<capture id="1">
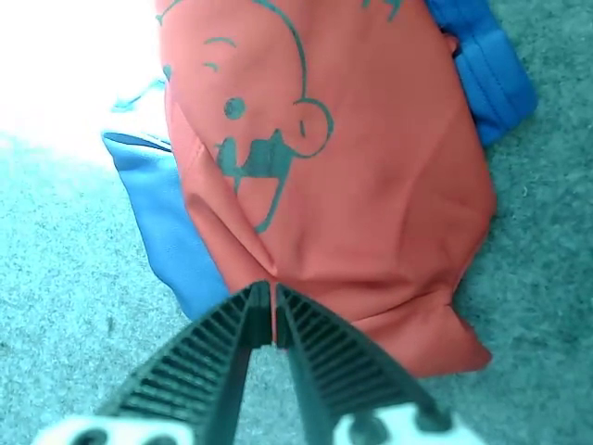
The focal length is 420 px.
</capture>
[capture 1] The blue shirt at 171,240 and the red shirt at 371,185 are 105 mm apart.
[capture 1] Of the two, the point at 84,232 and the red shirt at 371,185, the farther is the point at 84,232.
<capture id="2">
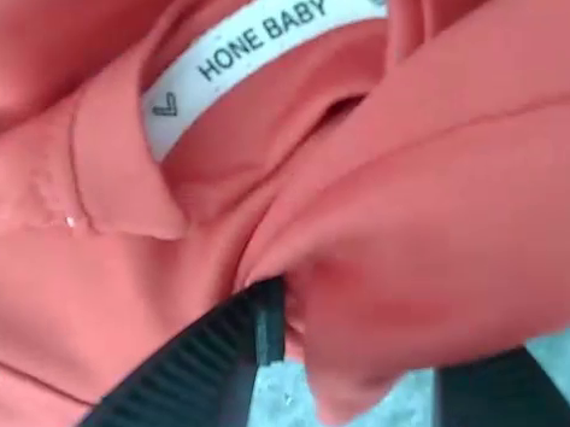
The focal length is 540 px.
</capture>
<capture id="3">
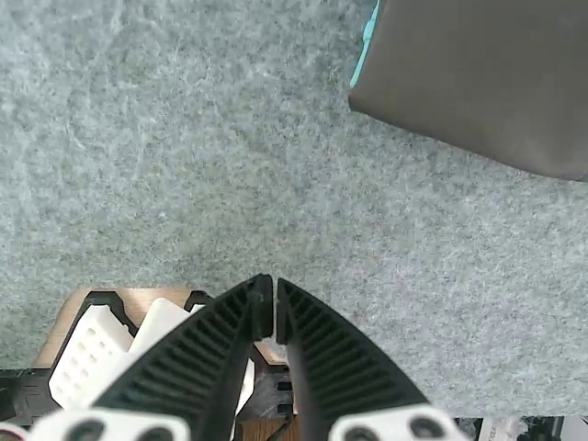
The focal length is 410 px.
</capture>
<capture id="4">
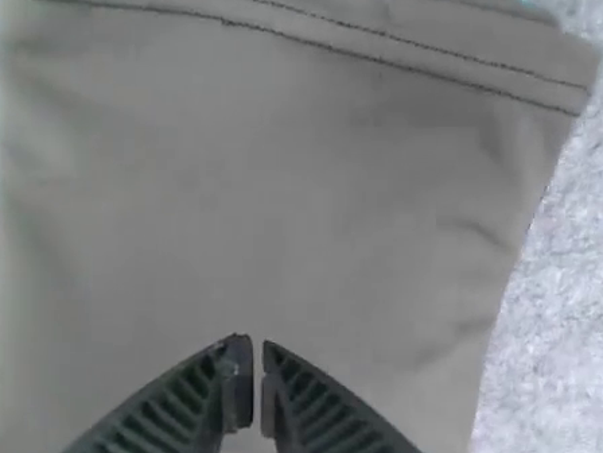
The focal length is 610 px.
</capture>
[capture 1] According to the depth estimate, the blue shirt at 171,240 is 216 mm from the camera.
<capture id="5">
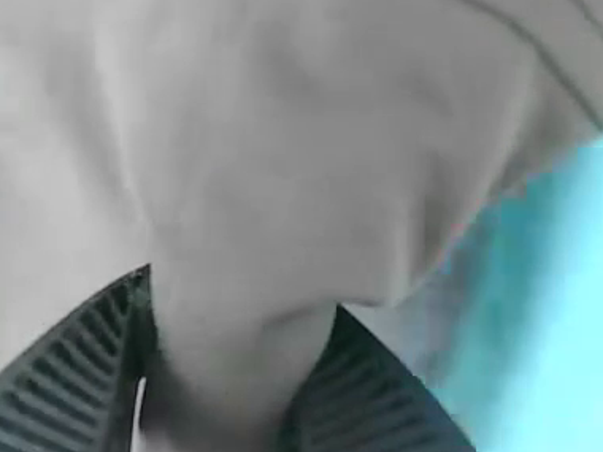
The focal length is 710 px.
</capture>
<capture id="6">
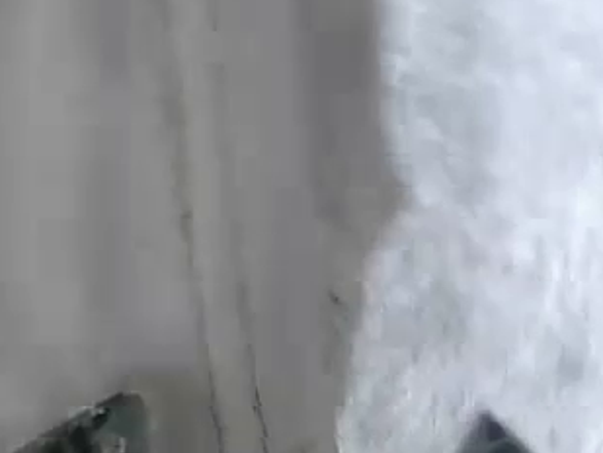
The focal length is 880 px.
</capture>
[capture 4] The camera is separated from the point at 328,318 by 215 mm.
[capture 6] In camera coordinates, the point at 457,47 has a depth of 181 mm.
